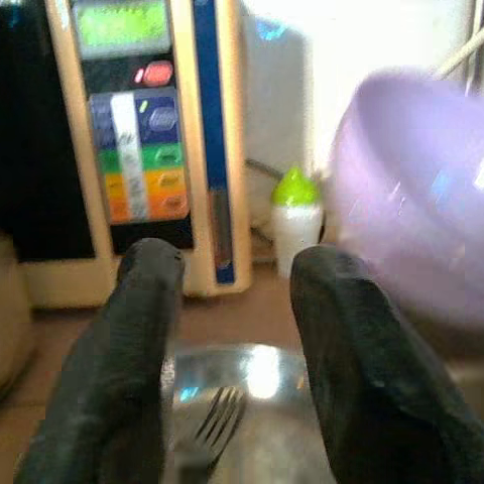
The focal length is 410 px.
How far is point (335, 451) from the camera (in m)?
0.069
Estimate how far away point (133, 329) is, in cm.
6.4
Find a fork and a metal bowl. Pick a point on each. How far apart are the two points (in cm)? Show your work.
Fork: at (199, 449), depth ~ 22.9 cm
Metal bowl: at (274, 448), depth ~ 23.2 cm
Gap in the image plane ~ 4.3 cm
Depth gap = 23.2 - 22.9 = 0.3 cm
Distance = sqrt(gap in the image plane**2 + depth gap**2) = sqrt(4.3**2 + 0.3**2) = 4.3 cm
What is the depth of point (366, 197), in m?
0.173
